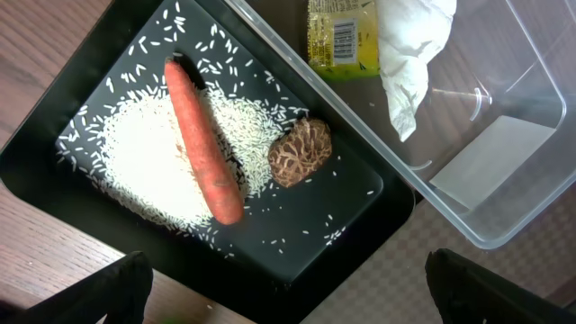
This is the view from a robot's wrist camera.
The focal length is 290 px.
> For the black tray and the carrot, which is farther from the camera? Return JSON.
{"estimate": "black tray"}
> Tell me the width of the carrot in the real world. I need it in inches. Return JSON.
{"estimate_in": 0.9}
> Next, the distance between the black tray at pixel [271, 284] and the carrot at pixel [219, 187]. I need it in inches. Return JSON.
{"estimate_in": 5.5}
